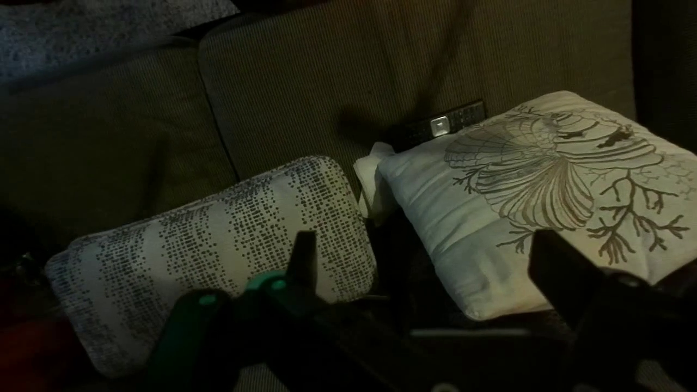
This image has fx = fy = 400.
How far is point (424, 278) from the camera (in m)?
0.675
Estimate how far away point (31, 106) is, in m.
0.767
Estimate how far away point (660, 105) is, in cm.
79.2
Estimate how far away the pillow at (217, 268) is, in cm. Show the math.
Physical size ≈ 55.3 cm
Edges: (70, 321), (360, 217)
Size in pixels = sqrt((360 - 70)^2 + (321 - 217)^2) = 308 px
Depth = focal length * physical size / size in pixels = 400 * 55.3 / 308 = 71.8 cm
